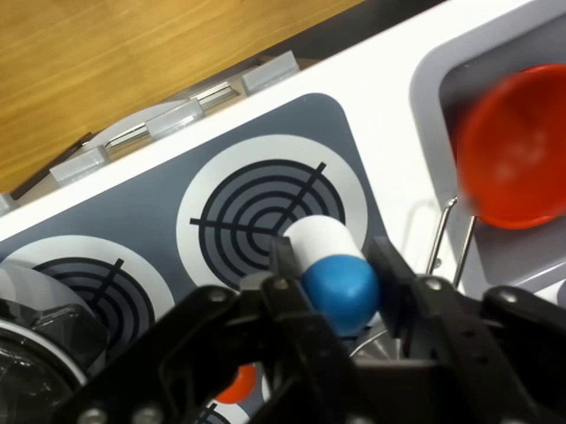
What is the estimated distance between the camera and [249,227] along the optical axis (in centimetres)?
26.1

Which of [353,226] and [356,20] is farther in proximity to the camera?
[356,20]

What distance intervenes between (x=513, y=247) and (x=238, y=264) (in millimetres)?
211

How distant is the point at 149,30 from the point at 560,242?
2.023 ft

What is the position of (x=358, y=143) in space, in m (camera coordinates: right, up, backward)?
(0.043, 0.040, -0.253)

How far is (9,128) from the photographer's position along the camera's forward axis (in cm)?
68.5

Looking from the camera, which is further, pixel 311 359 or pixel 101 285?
pixel 101 285

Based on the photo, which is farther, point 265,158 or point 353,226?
point 353,226

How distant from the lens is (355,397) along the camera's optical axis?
0.077 m

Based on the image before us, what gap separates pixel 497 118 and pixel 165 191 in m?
0.244

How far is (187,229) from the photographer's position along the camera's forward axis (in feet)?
0.835

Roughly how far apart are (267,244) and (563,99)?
0.221 metres

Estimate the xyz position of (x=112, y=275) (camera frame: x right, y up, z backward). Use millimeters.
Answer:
(-104, -39, -257)

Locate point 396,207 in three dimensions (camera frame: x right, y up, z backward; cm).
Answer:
(7.0, 0.3, -27.2)

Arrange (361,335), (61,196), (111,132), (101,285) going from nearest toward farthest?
(61,196), (101,285), (361,335), (111,132)

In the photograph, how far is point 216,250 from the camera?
0.861 ft

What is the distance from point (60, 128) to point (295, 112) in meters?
0.600

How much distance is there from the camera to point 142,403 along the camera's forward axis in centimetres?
8.2

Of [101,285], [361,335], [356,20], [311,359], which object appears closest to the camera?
[311,359]

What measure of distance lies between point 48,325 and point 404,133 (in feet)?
0.710

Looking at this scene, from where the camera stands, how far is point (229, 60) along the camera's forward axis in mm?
707

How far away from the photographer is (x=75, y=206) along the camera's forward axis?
9.36 inches

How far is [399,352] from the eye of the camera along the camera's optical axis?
0.305 meters
